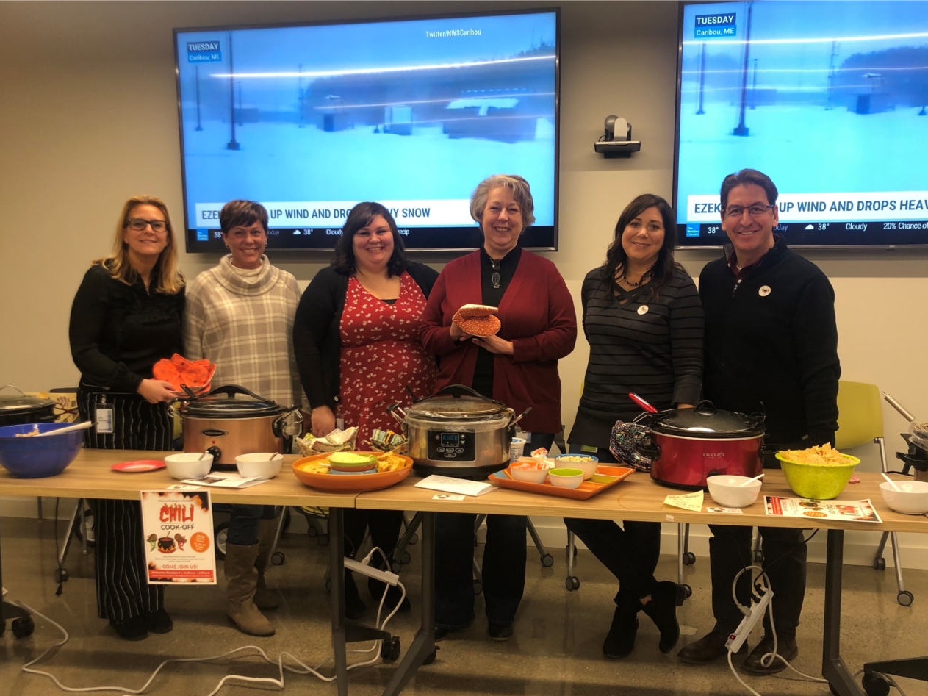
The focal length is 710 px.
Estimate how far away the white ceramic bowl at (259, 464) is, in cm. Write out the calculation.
Opposite edges: (236, 465), (282, 465)
Physical span ≈ 13.2 cm
Apparent span = 282 − 236 = 46 px
Distance = focal length × physical span / apparent span = 710 × 13.2 / 46 = 203.7 cm
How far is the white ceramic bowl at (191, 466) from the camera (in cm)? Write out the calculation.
Opposite edges: (164, 461), (213, 458)
Physical span ≈ 13.8 cm
Apparent span = √((213 − 164)² + (461 − 458)²) = 49 px
Distance = focal length × physical span / apparent span = 710 × 13.8 / 49 = 200.0 cm
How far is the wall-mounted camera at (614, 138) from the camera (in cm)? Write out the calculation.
Opposite edges: (593, 145), (640, 145)
Physical span ≈ 22.8 cm
Apparent span = 640 − 593 = 47 px
Distance = focal length × physical span / apparent span = 710 × 22.8 / 47 = 344.4 cm
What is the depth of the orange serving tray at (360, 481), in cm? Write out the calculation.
Opposite edges: (293, 472), (412, 469)
Physical span ≈ 32.1 cm
Apparent span = √((412 − 293)² + (472 − 469)²) = 119 px
Distance = focal length × physical span / apparent span = 710 × 32.1 / 119 = 191.5 cm
